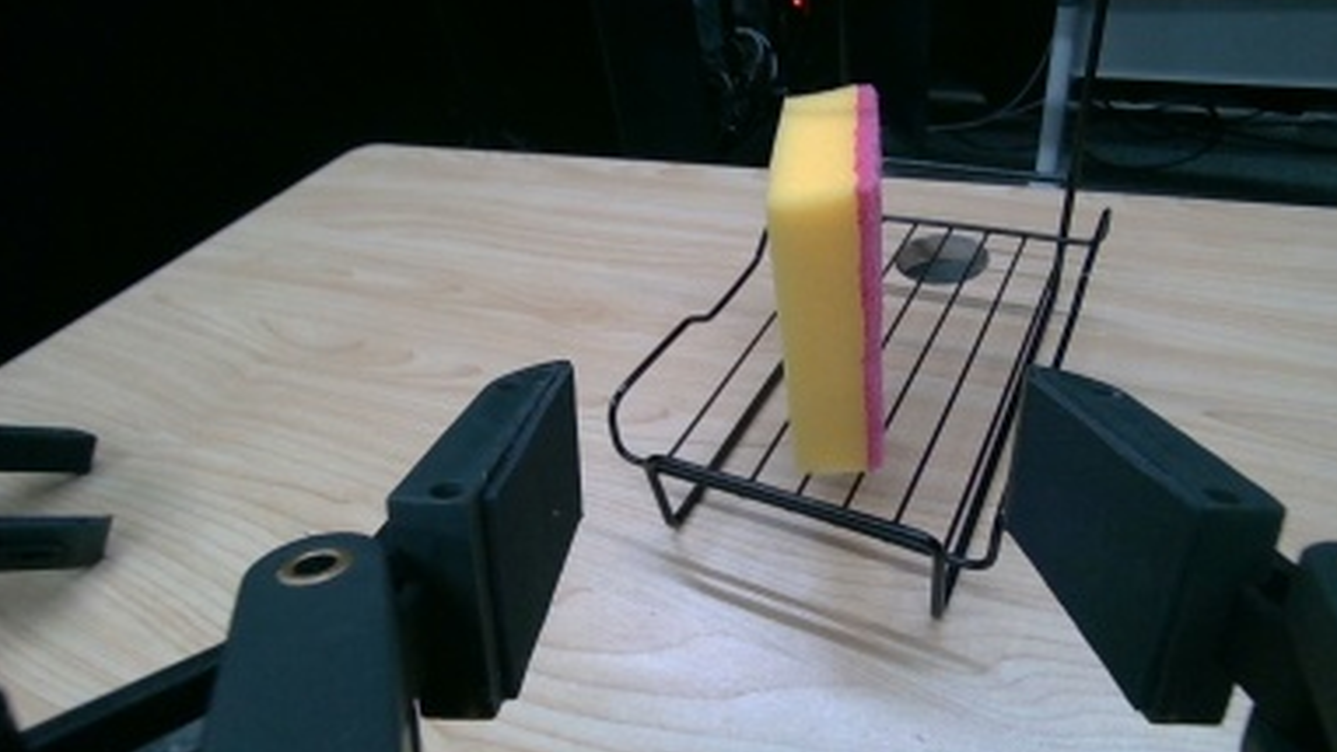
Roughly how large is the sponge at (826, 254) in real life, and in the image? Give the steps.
Physical size ~ 12.5 cm
Opposite edges: (826, 92), (826, 473)
Size in the image = 473 - 92 = 381 px
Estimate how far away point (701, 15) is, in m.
1.62
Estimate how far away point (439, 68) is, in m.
1.35
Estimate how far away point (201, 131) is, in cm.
99.2
